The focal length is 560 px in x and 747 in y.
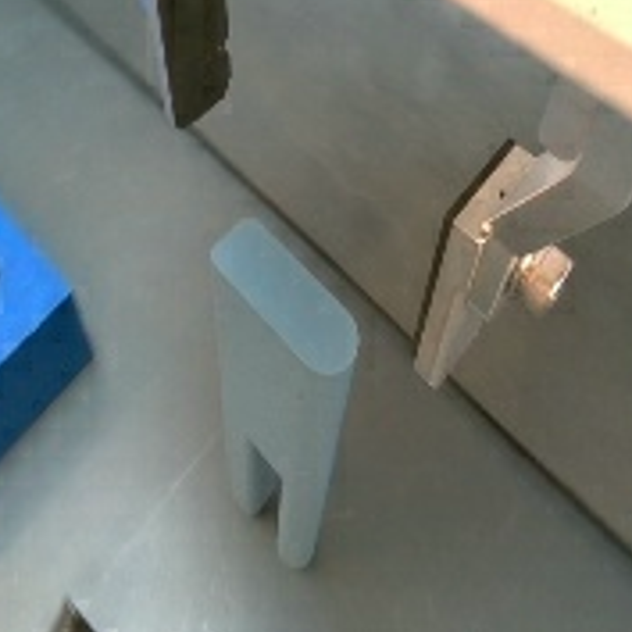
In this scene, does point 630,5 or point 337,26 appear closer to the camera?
point 630,5

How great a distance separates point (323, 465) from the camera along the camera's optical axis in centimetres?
20.6

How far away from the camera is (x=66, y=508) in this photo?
0.286 m

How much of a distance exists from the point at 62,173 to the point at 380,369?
0.247 meters

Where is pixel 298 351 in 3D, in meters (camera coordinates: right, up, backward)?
(-0.005, -0.008, -0.164)

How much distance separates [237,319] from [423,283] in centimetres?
18.0

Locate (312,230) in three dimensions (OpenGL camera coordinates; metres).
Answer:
(-0.003, 0.042, -0.368)

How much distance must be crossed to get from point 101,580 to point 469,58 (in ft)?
0.944

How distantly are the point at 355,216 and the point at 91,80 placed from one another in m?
0.237

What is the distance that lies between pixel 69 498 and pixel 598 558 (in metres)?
0.281

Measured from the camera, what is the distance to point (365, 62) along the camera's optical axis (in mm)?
344

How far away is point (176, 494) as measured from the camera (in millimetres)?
295

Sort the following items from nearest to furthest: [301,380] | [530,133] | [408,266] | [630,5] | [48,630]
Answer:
[630,5], [301,380], [48,630], [530,133], [408,266]

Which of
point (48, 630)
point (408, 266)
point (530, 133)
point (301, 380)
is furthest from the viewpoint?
point (408, 266)

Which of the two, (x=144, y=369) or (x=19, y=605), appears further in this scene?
(x=144, y=369)

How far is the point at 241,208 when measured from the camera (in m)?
0.386

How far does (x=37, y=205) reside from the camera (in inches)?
14.65

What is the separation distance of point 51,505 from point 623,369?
0.990 feet

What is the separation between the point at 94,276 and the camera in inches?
13.81

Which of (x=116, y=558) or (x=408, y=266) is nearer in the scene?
(x=116, y=558)

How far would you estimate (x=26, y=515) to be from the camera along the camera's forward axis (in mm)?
282

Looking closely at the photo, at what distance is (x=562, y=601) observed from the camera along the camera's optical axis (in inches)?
11.43

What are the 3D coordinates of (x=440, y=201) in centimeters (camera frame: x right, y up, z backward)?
(7.2, 5.0, -33.0)
